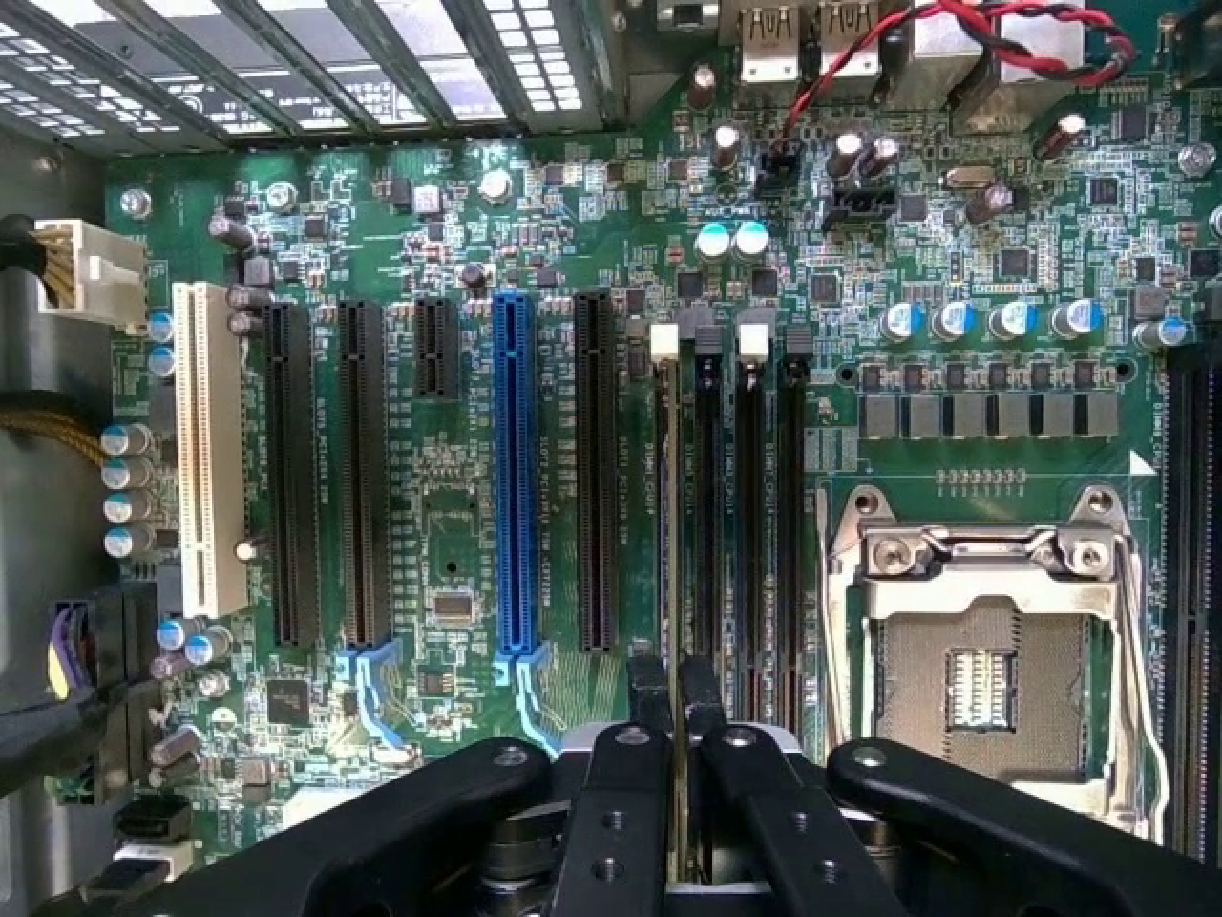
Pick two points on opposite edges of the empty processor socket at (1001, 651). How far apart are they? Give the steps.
Real size ~ 6.9 cm
Edges: (825, 651), (1121, 651)
Apparent size = 1121 - 825 = 296 px
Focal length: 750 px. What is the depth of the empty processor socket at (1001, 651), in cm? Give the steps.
Depth = focal length * real size / apparent size = 750 * 6.9 / 296 = 17.5 cm
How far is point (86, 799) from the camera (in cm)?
18.4
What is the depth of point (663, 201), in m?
0.191
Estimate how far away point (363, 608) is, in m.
0.194
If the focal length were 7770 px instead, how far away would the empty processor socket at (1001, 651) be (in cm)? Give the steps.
Depth = focal length * real size / apparent size = 7770 * 6.9 / 296 = 181.1 cm
